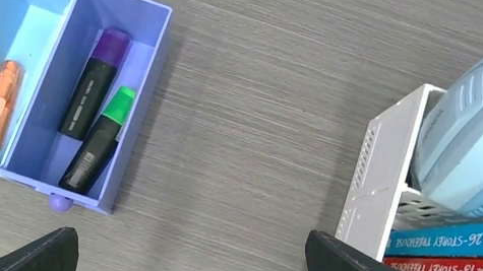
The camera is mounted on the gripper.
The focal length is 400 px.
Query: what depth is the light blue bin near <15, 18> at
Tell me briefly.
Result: Depth: 363 millimetres.
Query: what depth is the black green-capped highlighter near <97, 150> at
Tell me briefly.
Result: Depth: 344 millimetres.
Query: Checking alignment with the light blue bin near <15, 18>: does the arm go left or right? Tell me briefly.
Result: The light blue bin near <15, 18>? left.
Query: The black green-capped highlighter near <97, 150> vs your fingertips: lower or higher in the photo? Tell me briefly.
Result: In the photo, the black green-capped highlighter near <97, 150> appears higher than the fingertips.
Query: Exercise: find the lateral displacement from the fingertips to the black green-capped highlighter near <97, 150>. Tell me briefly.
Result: 84 millimetres left, more or less.
